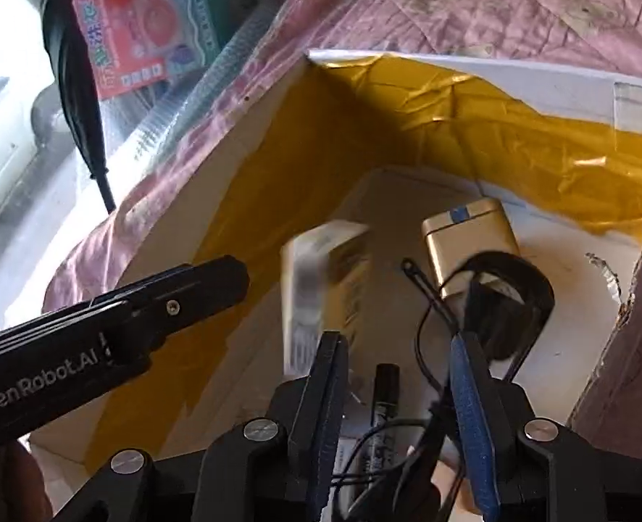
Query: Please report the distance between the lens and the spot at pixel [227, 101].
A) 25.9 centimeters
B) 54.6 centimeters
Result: B
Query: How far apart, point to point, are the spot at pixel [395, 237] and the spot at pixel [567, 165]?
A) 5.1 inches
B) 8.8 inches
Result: A
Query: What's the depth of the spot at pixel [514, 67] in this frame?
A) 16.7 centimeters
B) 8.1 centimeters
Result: A
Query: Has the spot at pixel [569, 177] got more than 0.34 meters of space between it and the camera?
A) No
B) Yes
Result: A
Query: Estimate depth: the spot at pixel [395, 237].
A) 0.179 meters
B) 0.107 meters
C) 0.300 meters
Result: C
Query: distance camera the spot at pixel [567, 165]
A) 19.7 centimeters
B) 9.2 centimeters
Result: A
